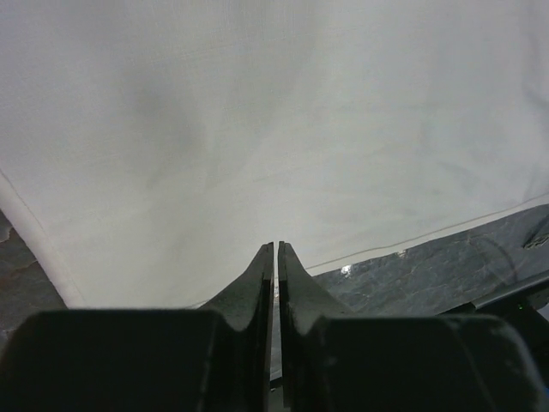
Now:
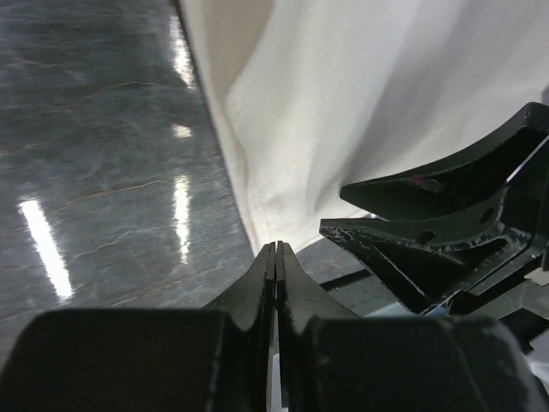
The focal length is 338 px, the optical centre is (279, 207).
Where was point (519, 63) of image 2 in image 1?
[475, 174]
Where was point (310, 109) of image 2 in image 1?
hidden
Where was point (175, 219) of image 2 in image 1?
hidden
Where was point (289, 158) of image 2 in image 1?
hidden
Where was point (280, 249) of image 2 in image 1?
on the gripper
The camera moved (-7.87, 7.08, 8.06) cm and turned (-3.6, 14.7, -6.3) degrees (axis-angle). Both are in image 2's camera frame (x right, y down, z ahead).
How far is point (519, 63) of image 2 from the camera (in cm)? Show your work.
Match in image 1: (475, 174)
Lens distortion: small
With the camera's turn undone = (475, 174) rotated by (3.6, -14.7, 6.3) degrees = (376, 172)
Disparity in x = 376 - 519 = -143 px
Pixels from centre = 376 - 279 = 97 px
Depth = (focal length * move right - pixels from centre * move ahead) / disparity = (338 * (-7.87) - 97 * 8.06) / (-143) = (-2660.06 - 781.82) / (-143) = -3441.88 / (-143) = 24.1 cm
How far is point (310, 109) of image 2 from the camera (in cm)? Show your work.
Match in image 1: hidden, so can't triangulate
Estimated depth ~ 17.9 cm
